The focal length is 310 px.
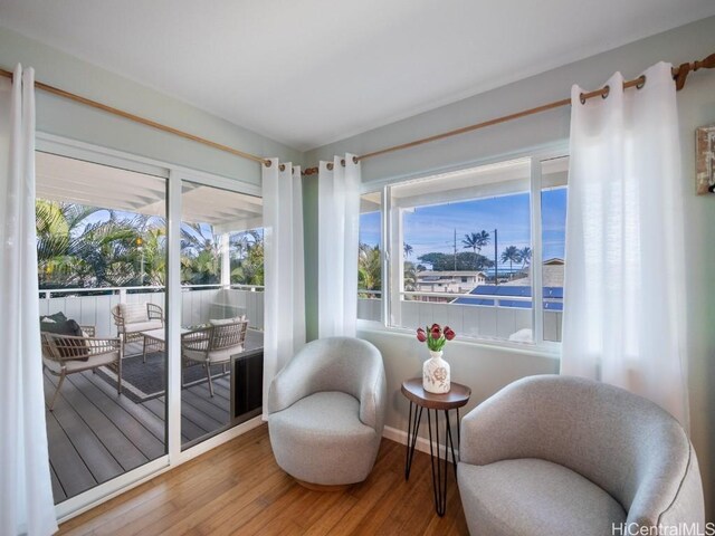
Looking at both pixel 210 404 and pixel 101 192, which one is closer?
pixel 101 192

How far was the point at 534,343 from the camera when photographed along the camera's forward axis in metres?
1.98

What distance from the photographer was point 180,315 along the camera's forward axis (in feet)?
7.27

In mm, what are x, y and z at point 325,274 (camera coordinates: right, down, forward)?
(-286, 55, 2738)

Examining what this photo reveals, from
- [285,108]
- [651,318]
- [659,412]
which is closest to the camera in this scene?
[659,412]

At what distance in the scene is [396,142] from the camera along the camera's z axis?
8.25ft

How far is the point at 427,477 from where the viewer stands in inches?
79.0

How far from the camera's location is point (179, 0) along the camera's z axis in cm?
140

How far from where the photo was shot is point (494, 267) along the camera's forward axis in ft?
7.42

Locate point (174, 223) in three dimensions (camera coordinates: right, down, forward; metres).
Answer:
(-1.30, -0.31, 2.18)

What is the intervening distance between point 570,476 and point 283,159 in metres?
3.04

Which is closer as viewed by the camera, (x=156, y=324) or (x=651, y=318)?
(x=651, y=318)

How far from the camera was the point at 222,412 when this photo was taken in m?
2.54

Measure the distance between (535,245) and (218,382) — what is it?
104 inches

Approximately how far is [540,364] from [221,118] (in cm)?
292

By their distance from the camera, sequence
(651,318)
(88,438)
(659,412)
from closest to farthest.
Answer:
(659,412) < (651,318) < (88,438)

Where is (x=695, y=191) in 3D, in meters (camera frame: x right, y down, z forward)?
(1.67, -0.38, 1.51)

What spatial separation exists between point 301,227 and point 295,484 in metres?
2.02

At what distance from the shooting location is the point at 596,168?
1673mm

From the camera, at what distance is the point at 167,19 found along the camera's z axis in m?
1.51

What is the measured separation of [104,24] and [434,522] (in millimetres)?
3091

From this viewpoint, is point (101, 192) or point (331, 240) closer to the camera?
point (101, 192)

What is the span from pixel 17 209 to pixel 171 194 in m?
0.81
